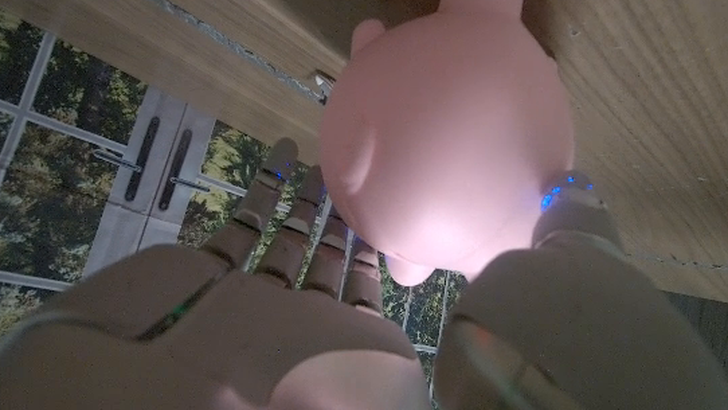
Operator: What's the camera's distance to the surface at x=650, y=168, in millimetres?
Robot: 245 millimetres
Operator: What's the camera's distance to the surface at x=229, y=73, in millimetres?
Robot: 326 millimetres
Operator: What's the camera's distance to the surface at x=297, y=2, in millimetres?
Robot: 201 millimetres
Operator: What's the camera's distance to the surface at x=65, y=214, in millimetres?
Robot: 399 millimetres
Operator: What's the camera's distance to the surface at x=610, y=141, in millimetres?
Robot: 230 millimetres
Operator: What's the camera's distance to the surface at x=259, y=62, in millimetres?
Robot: 284 millimetres
